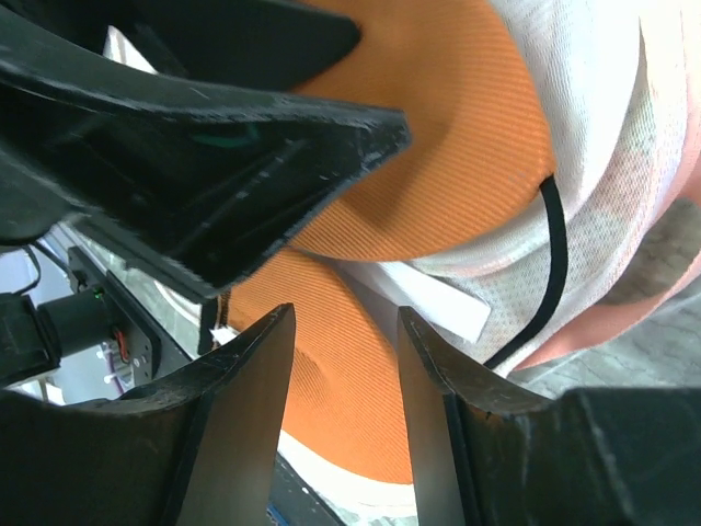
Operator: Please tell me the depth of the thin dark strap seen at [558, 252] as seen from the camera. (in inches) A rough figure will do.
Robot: Depth: 6 in.
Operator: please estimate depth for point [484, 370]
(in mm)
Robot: It's 88 mm away.
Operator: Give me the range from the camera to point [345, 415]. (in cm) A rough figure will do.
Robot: It's about 21 cm away.
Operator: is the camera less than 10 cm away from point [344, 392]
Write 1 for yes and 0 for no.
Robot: 0
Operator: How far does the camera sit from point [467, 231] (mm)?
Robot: It's 143 mm away.
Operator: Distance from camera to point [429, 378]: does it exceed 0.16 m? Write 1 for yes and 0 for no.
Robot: 0
